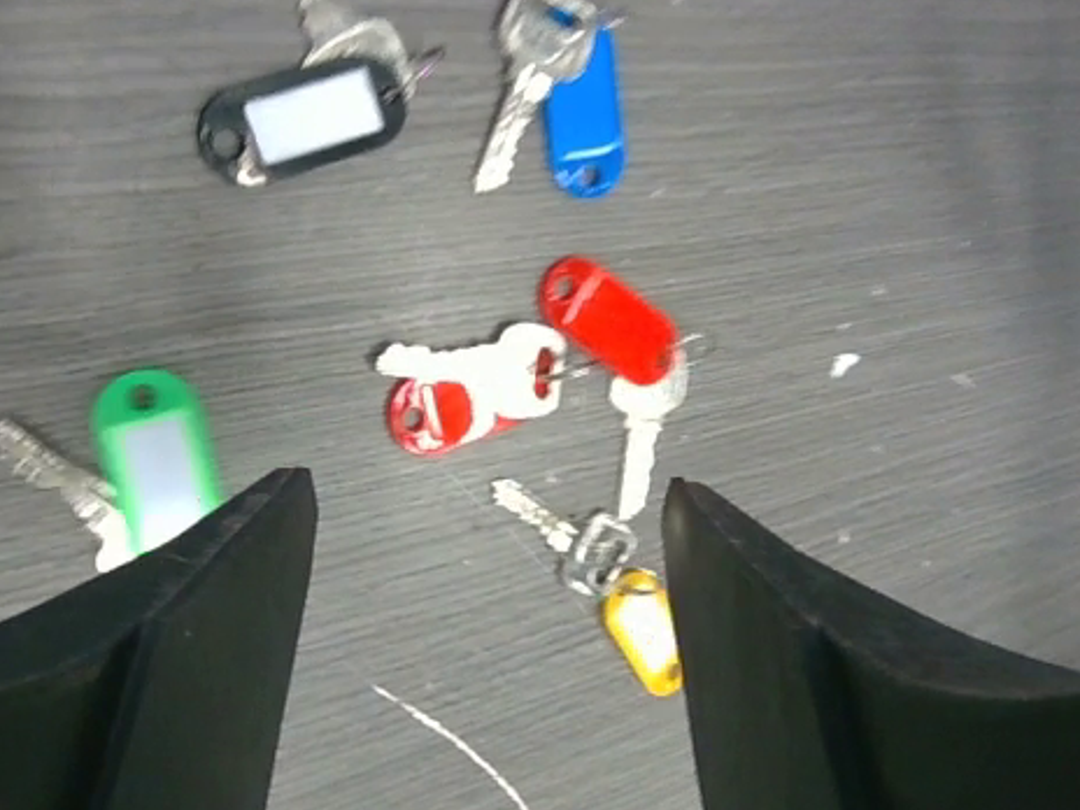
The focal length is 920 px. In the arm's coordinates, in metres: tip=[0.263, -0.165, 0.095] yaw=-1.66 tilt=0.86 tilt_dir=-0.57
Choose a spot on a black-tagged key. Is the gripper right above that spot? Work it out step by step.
Black-tagged key: at (278, 126)
Spot straight below the gripper: (324, 410)
Error right in the picture ≈ -0.012 m
Error up in the picture ≈ 0.065 m
Picture right, in the arm's axes = (cos(yaw), sin(yaw)) = (cos(-1.66), sin(-1.66)) = (-0.089, -0.996)
Picture up, in the arm's axes = (-sin(yaw), cos(yaw)) = (0.996, -0.089)
Move = error right × picture right + error up × picture up = -0.012 × (-0.089, -0.996) + 0.065 × (0.996, -0.089) = (0.066, 0.006) m
New position = tip + move = (0.263, -0.165) + (0.066, 0.006) = (0.329, -0.159) m
Length of the move = √(0.066² + 0.006²) = 0.066 m
Lined up (within 0.02 m)? 0.066 ≥ 0.02, so no
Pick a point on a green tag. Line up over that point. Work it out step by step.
Green tag: at (150, 420)
Spot straight below the gripper: (324, 410)
Error right in the picture ≈ -0.041 m
Error up in the picture ≈ 0.001 m
Picture right, in the arm's axes = (cos(yaw), sin(yaw)) = (cos(-1.66), sin(-1.66)) = (-0.089, -0.996)
Picture up, in the arm's axes = (-sin(yaw), cos(yaw)) = (0.996, -0.089)
Move = error right × picture right + error up × picture up = -0.041 × (-0.089, -0.996) + 0.001 × (0.996, -0.089) = (0.005, 0.041) m
New position = tip + move = (0.263, -0.165) + (0.005, 0.041) = (0.268, -0.124) m
Length of the move = √(0.005² + 0.041²) = 0.041 m
Already lined up (within 0.02 m)? 0.041 ≥ 0.02, so no
